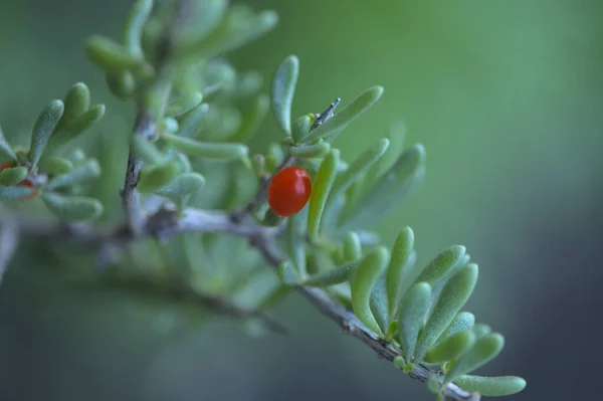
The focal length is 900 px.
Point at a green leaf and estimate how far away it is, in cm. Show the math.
Pixel: (230, 33)
Endpoints: (178, 56), (275, 13)
Size in pixels = sqrt((275 - 178)^2 + (56 - 13)^2) = 106 px
Real size: about 1.2 cm
Depth = focal length * real size / size in pixels = 900 * 1.2 / 106 = 10.2 cm
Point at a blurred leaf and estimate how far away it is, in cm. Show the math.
Pixel: (447, 307)
Endpoints: (416, 357), (474, 264)
Size in pixels = sqrt((474 - 416)^2 + (357 - 264)^2) = 110 px
Real size: about 1.2 cm
Depth = focal length * real size / size in pixels = 900 * 1.2 / 110 = 9.8 cm
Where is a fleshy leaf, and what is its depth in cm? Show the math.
Pixel: (399, 268)
Endpoints: (388, 323), (407, 227)
Size in pixels = sqrt((407 - 388)^2 + (323 - 227)^2) = 98 px
Real size: about 1.1 cm
Depth = focal length * real size / size in pixels = 900 * 1.1 / 98 = 10.1 cm
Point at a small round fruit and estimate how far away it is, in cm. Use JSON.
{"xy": [289, 191], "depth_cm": 10.7}
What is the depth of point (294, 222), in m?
0.118
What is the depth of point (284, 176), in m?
0.108
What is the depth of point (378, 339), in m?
0.110
